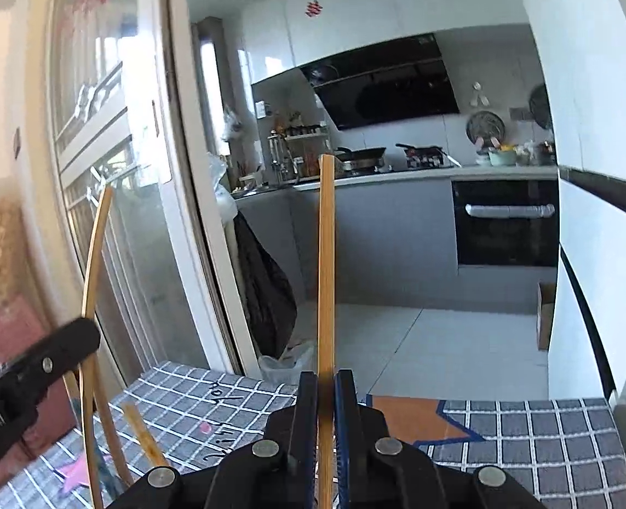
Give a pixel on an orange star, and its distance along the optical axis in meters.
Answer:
(414, 419), 0.352 meters

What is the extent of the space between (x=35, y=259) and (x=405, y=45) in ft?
7.09

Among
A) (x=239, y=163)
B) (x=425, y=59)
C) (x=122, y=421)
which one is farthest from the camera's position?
(x=239, y=163)

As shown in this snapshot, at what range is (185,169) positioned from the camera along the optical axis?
486 mm

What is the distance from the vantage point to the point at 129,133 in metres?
0.53

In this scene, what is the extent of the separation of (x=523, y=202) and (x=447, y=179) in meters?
0.41

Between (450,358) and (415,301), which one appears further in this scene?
(415,301)

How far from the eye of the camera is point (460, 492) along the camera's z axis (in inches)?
2.34

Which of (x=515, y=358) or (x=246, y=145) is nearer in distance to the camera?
(x=515, y=358)

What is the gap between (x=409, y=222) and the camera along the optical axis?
1758 millimetres

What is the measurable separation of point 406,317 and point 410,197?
66.2 cm

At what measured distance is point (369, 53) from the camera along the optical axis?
1.76 metres

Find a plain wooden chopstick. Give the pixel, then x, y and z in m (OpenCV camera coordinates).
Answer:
[326, 262], at (0.005, 0.003, 0.132)

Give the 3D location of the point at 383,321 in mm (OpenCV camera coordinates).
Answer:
(392, 369, 1814)

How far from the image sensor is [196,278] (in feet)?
1.70

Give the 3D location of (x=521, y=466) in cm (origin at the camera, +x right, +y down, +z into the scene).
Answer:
(20.9, 20.3, 23.7)

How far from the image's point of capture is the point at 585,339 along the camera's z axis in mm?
529

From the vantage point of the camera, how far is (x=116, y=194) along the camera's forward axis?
2.056 feet

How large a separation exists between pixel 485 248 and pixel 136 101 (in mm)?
1621
